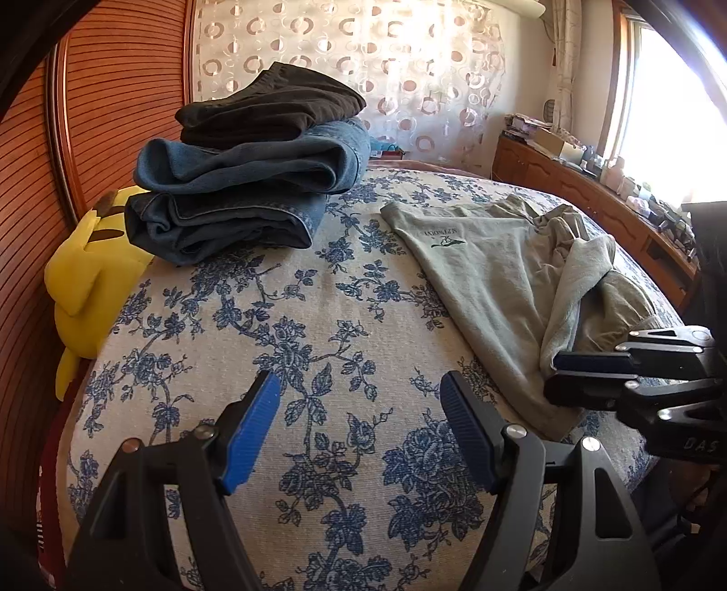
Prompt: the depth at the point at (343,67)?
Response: 140.7 cm

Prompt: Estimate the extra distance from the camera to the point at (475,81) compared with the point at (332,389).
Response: 132.3 cm

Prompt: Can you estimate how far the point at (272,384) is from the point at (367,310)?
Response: 8.8 cm

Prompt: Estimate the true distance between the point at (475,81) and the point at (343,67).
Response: 97.1 cm

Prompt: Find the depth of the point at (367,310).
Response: 18.0 cm

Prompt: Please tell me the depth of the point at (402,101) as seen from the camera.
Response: 162.8 cm

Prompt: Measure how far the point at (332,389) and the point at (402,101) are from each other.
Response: 213.6 cm

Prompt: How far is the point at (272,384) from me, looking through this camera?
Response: 10.7 cm

